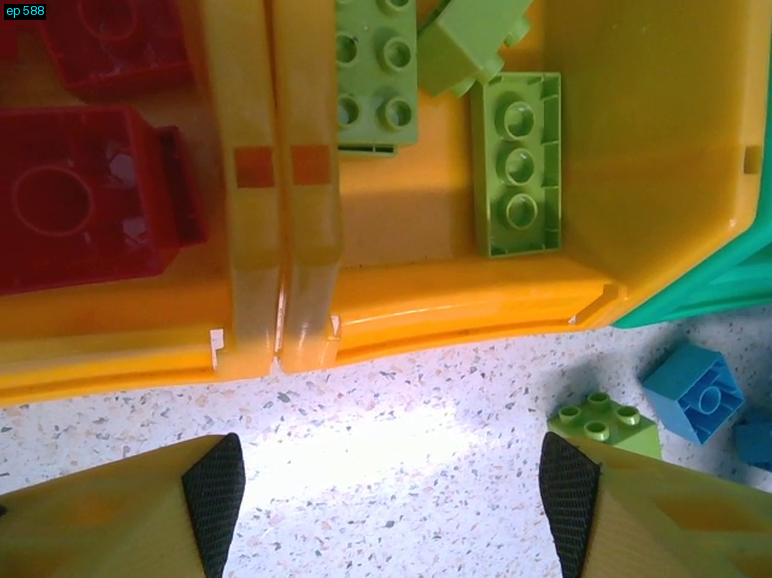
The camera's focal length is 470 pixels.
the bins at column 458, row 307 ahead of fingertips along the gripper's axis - 53 mm
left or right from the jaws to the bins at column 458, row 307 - right
